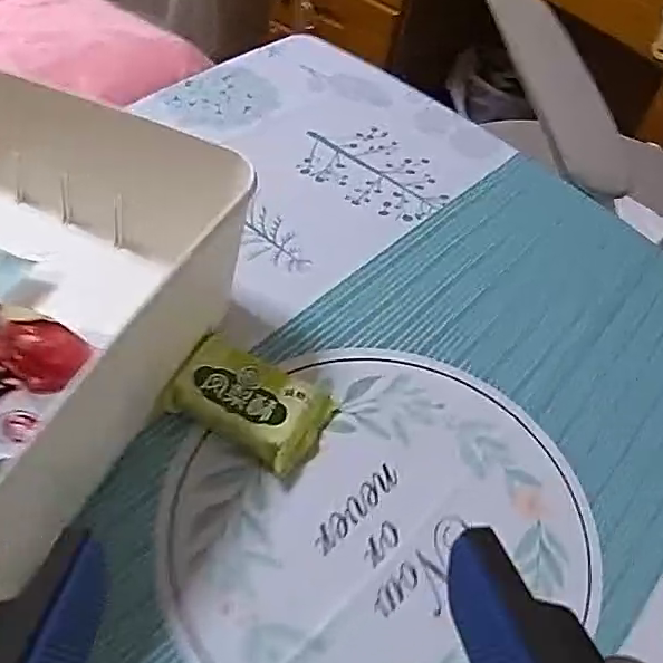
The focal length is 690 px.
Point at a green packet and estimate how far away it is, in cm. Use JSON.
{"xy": [240, 394], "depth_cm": 30.4}
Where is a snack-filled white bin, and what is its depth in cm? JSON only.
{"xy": [128, 213], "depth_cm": 35.0}
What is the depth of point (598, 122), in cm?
47.4
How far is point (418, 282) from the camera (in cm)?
38.2
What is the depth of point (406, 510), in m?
0.300
